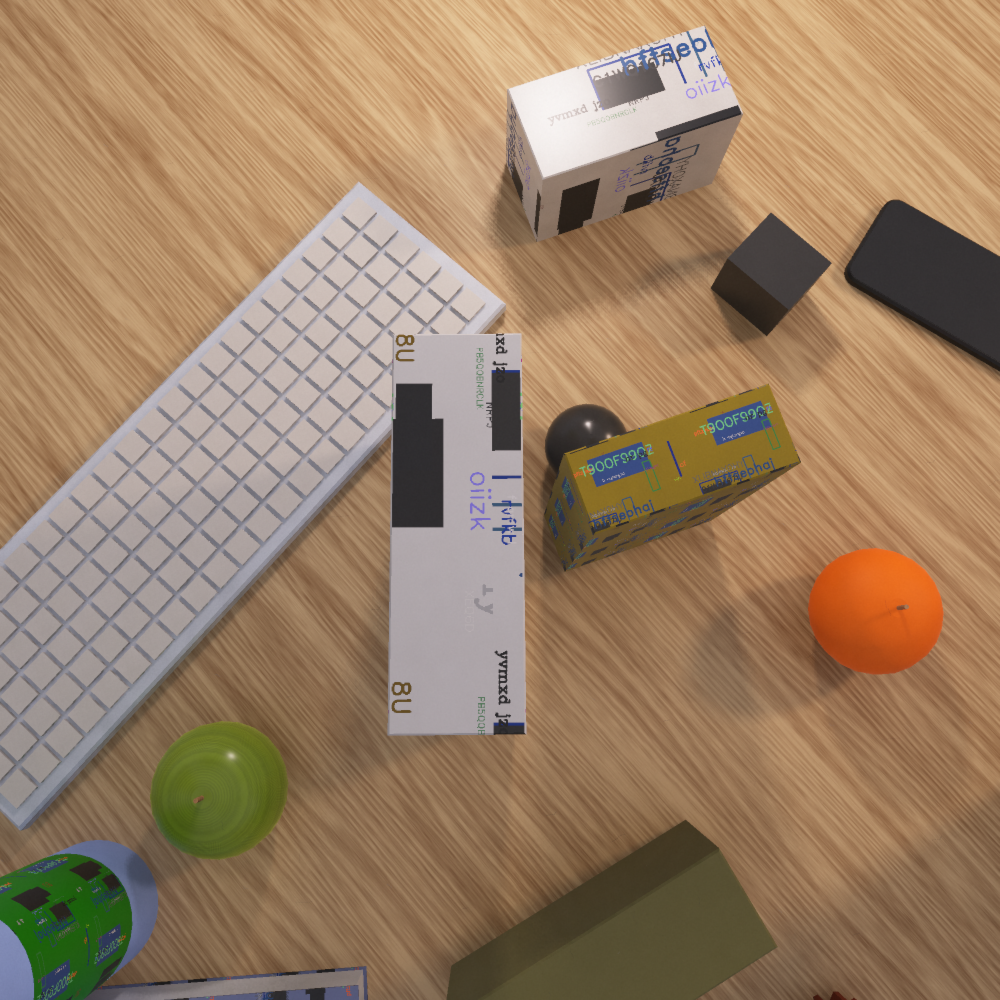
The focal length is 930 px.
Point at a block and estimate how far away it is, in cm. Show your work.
Pixel: (769, 274)
Edges: (737, 310), (799, 237)
Apparent span = √((799 - 737)² + (310 - 237)²) = 96 px
Actual span ≈ 5.8 cm
Distance = focal length · actual span / apparent span = 930 · 5.8 / 96 = 56.2 cm
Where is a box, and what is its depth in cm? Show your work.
Pixel: (456, 536)
Edges: (457, 334), (457, 734)
Apparent span = 734 - 334 = 400 px
Actual span ≈ 17.1 cm
Distance = focal length · actual span / apparent span = 930 · 17.1 / 400 = 39.8 cm
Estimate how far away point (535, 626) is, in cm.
57.9
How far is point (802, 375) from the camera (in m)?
0.607
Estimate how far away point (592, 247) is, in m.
0.621
